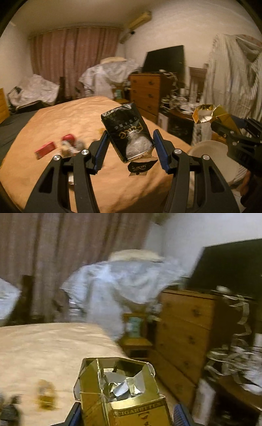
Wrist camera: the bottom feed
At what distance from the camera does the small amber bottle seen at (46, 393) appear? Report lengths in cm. I'd estimate 48.3 cm.
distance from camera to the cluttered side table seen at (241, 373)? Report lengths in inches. Somewhere near 38.2 in.
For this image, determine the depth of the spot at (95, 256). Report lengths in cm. About 276.3 cm.
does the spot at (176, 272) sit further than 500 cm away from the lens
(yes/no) No.
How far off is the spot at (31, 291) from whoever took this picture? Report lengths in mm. It's roughly 2480 mm from the lens.
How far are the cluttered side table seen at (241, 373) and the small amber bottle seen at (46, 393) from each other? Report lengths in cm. That's roughly 95.9 cm.
